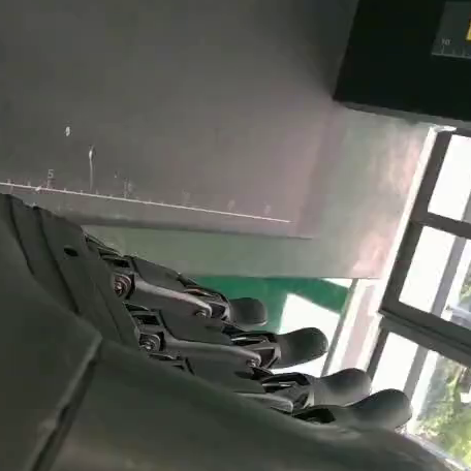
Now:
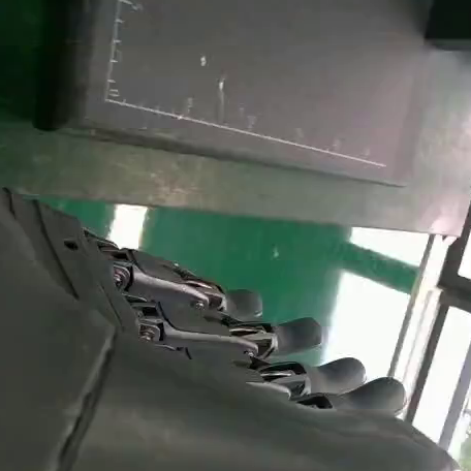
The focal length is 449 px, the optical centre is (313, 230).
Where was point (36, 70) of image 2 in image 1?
out of view
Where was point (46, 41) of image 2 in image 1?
out of view
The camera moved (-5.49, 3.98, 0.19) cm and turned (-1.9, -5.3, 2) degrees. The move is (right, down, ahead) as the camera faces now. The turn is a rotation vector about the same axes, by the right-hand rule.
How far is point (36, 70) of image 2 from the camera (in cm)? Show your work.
Match in image 1: out of view, so can't triangulate
Depth ~ 22.7 cm
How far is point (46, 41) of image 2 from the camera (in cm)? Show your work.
Match in image 1: out of view, so can't triangulate
Depth ~ 22.4 cm
